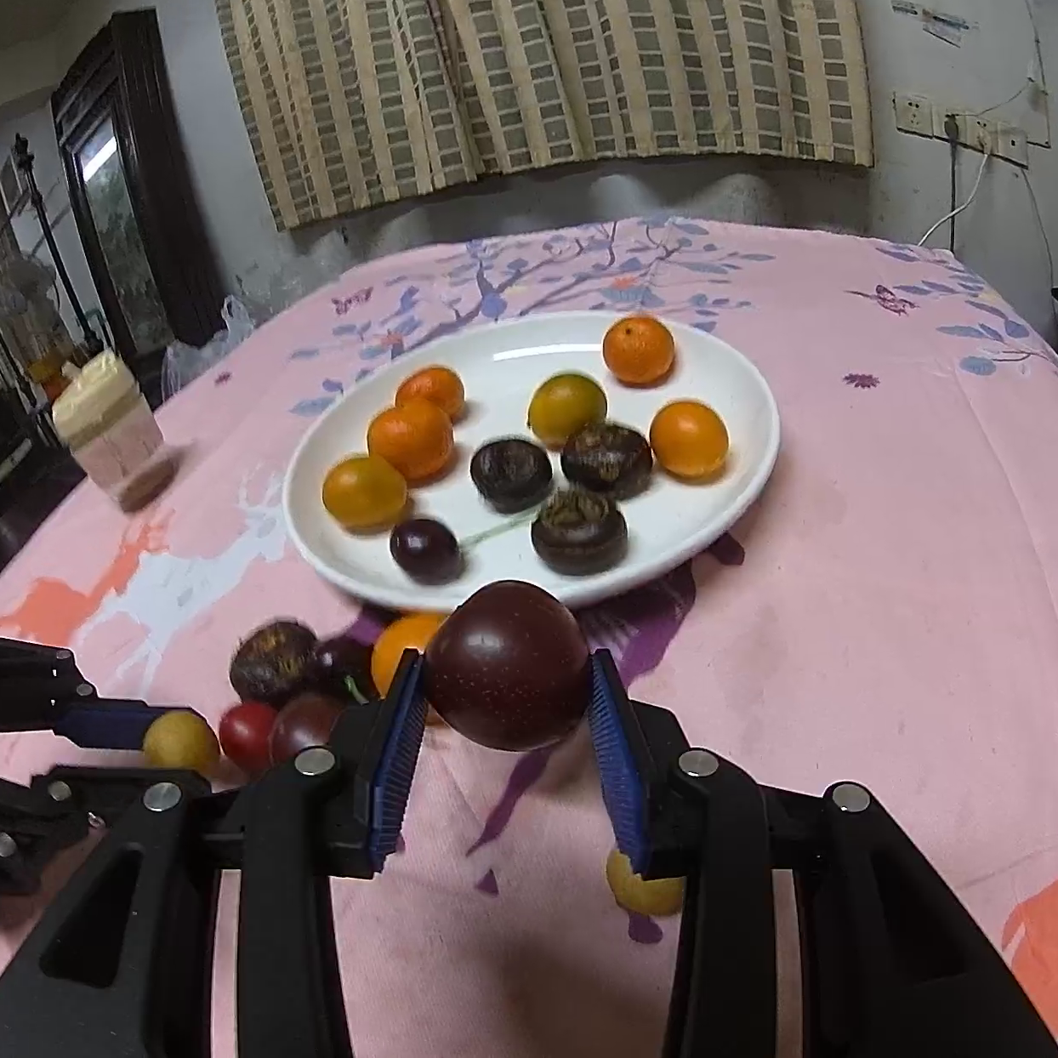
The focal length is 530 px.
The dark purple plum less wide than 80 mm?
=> Yes.
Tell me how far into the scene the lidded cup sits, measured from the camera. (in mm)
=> I'd estimate 317 mm.
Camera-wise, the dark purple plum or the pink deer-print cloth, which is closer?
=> The dark purple plum, by the look of it.
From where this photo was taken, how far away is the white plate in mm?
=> Roughly 241 mm from the viewpoint.
